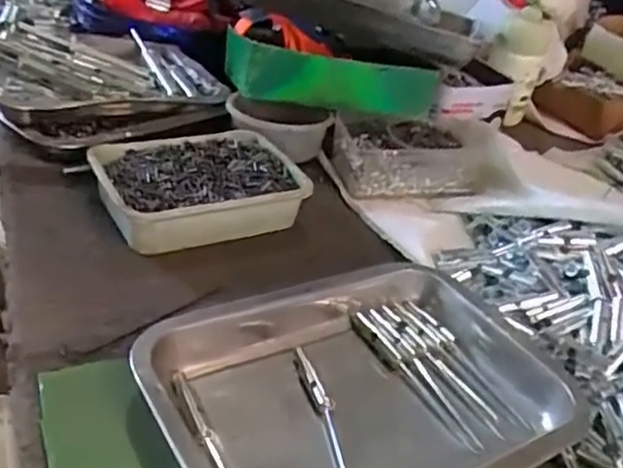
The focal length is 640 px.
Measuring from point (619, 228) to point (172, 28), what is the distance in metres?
0.599

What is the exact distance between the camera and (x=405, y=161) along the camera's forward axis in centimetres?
64.6

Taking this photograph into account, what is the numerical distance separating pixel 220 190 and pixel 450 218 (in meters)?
0.228

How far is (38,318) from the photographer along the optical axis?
450 millimetres

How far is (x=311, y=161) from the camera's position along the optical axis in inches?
26.91

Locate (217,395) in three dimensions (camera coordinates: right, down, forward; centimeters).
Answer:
(-5.9, 10.2, 40.9)

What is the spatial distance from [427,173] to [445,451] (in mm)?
320

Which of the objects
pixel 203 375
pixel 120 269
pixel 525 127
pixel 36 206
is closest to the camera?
pixel 203 375

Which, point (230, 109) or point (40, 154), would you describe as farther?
point (230, 109)

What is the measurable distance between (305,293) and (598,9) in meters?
1.041

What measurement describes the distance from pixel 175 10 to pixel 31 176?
32.2 centimetres

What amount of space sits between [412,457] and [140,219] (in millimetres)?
263

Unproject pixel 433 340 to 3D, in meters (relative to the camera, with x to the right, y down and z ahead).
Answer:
(0.090, 0.079, 0.477)

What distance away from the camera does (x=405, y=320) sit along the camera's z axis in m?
0.488

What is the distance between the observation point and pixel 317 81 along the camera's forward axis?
0.693 metres

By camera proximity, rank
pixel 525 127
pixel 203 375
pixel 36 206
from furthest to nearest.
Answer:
pixel 525 127, pixel 36 206, pixel 203 375

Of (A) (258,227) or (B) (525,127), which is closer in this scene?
(A) (258,227)

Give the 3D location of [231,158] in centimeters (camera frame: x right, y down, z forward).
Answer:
(-7.4, -7.0, 60.0)

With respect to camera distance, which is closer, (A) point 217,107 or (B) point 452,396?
(B) point 452,396

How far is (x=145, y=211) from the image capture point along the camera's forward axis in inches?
20.06

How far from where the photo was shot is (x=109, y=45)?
738 millimetres

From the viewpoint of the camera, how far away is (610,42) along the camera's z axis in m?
0.980

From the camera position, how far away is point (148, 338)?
0.398 metres
